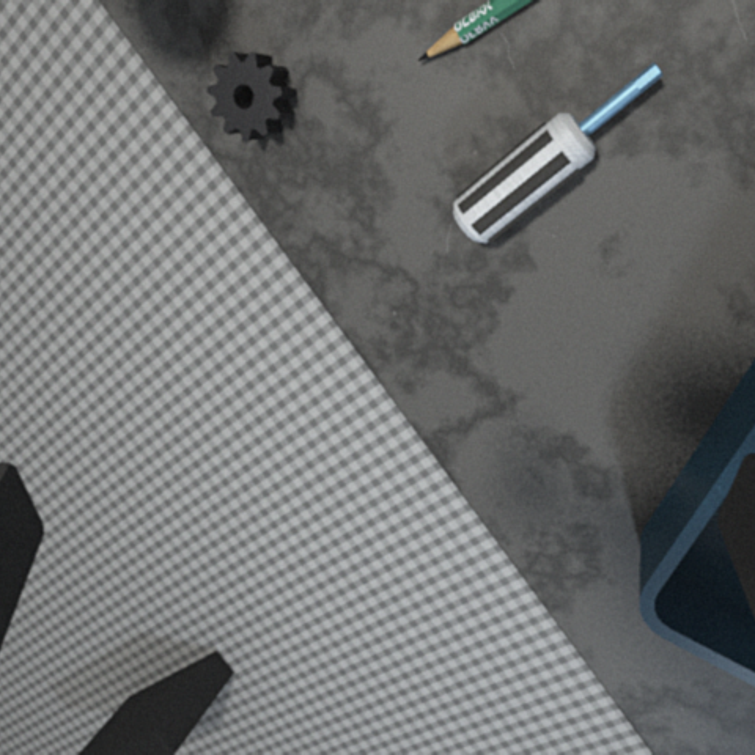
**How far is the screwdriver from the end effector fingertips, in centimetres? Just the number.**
24.5

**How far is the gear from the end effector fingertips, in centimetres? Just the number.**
30.5

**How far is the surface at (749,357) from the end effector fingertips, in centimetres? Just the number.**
28.6

